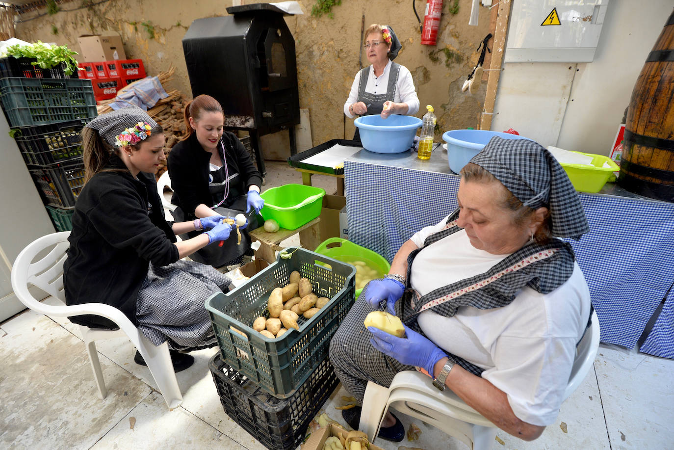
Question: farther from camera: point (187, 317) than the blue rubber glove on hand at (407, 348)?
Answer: yes

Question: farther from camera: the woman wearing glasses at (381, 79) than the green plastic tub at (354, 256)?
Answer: yes

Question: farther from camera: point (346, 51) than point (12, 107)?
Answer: yes

